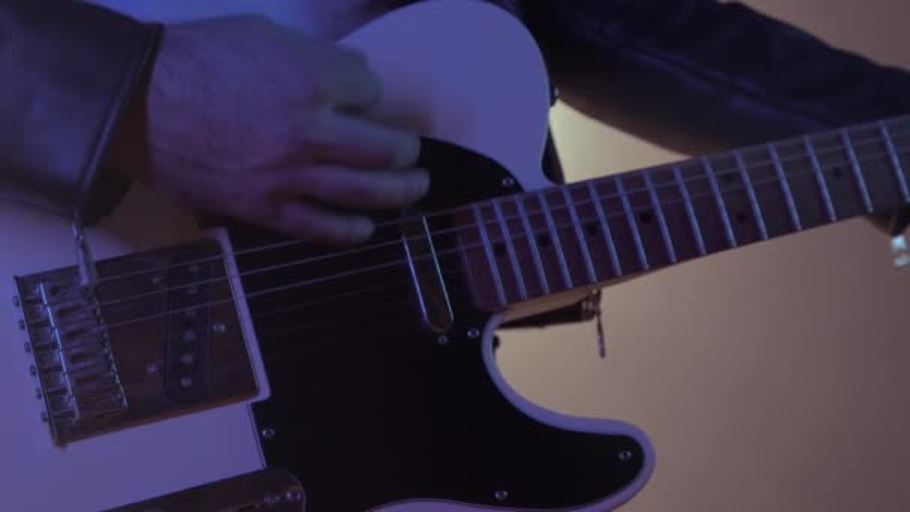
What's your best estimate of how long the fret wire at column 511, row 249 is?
approximately 53 mm
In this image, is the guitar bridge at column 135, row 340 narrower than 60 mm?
no
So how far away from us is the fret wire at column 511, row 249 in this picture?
approximately 729 mm
